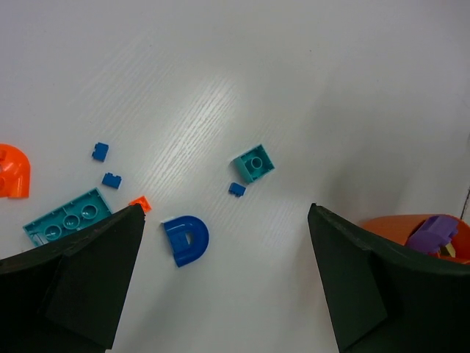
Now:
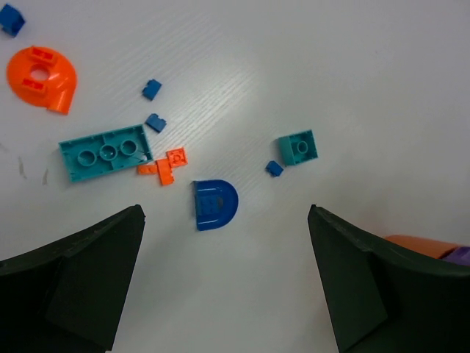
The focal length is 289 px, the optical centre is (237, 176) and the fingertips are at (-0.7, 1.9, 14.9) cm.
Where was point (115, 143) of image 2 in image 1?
[77, 211]
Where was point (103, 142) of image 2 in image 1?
[65, 213]
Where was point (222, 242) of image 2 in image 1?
[204, 271]
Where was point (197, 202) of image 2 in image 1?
[170, 241]
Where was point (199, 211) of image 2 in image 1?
[172, 250]
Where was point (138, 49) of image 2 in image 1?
[79, 119]
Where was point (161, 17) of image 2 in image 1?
[93, 84]
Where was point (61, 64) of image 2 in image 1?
[11, 154]
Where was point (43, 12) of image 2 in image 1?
out of view
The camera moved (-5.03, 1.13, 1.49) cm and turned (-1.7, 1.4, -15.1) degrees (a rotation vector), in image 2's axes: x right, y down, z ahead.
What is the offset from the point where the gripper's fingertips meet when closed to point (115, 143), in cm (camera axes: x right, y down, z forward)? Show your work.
Match in image 1: (77, 211)
Lens distortion: small
With the camera's turn undone = (77, 211) rotated by (1.7, -1.4, 15.1) degrees = (65, 159)
Shift in x = 65 − 115 = -50 px
Pixels from centre = 65 − 237 = -172 px
Depth = (focal length × move right − pixels from centre × move ahead) / shift = (289 × (-5.03) − (-172) × 1.49) / (-50) = (-1453.67 − (-256.28)) / (-50) = -1197.39 / (-50) = 23.9 cm
Right of the camera = (x − centre x) × depth / focal length = (115 − 237) × 23.9 / 289 = -10.1 cm
Down from the camera = (y − centre y) × depth / focal length = (143 − 176) × 23.9 / 289 = -2.7 cm
Offset = (right, down, depth) − fingertips = (-10.1, -2.7, 23.9) − (-0.7, 1.9, 14.9) = (-9.4, -4.6, 9.0) cm
Between the fingers? no
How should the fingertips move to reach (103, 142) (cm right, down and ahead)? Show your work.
Match in image 1: (65, 213)
Lens distortion: small
With the camera's turn undone = (65, 213) rotated by (1.7, -1.4, 15.1) degrees = (53, 157)
Shift in x = 53 − 103 = -50 px
Pixels from centre = 53 − 237 = -184 px
Depth = (focal length × move right − pixels from centre × move ahead) / shift = (289 × (-5.03) − (-184) × 1.49) / (-50) = (-1453.67 − (-274.16)) / (-50) = -1179.51 / (-50) = 23.6 cm
Right of the camera ≈ -11.1 cm
Down from the camera ≈ -2.8 cm
Offset = (right, down, depth) − fingertips = (-11.1, -2.8, 23.6) − (-0.7, 1.9, 14.9) = (-10.4, -4.7, 8.7) cm
Between the fingers? no
